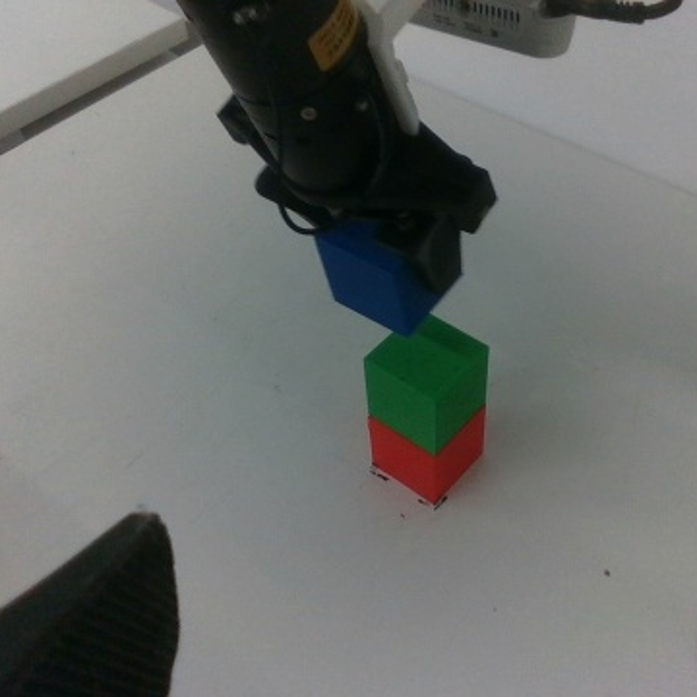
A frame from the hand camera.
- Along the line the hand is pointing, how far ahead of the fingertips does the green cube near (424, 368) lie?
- About 334 millimeters.
